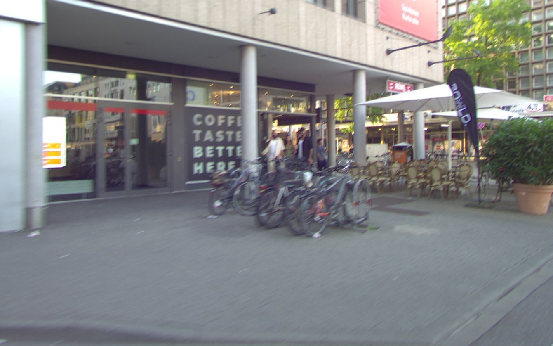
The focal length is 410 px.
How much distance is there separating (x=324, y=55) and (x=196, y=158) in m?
4.94

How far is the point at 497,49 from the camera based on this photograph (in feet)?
108

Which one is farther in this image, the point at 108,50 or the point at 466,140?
the point at 466,140

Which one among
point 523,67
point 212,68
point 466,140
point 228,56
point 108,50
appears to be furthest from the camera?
point 466,140

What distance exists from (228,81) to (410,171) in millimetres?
6367

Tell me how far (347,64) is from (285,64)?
1.98m

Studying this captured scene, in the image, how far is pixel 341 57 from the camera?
12.6m

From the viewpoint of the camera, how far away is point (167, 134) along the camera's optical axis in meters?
11.9

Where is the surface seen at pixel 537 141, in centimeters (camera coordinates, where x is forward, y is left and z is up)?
(854, -506, 61)

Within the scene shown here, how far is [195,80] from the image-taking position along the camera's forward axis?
12.8 m

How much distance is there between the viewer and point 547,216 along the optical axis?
8.55 metres

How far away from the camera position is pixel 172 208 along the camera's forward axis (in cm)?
865

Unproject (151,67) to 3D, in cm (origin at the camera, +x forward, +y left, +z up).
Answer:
(1146, 366, 296)

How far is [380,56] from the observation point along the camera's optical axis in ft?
46.0

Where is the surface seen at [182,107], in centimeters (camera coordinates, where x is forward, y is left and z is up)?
(1225, 290, 193)

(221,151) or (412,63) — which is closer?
(221,151)

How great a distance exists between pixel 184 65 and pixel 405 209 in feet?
24.6

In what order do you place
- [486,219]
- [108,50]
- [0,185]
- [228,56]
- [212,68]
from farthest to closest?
1. [212,68]
2. [228,56]
3. [108,50]
4. [486,219]
5. [0,185]

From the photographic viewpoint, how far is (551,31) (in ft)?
111

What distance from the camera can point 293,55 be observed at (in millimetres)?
11747

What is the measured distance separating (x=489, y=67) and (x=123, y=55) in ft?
94.1

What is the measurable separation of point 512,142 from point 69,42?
1019 centimetres

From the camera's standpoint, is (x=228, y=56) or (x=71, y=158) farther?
(x=71, y=158)
